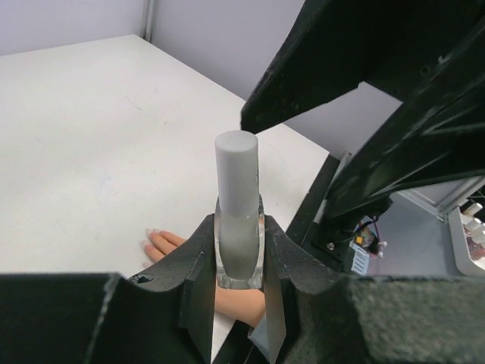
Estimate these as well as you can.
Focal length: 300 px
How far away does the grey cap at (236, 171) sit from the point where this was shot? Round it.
10 cm
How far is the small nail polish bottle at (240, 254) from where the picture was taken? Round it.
12 cm
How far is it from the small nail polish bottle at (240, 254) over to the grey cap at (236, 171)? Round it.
4 cm
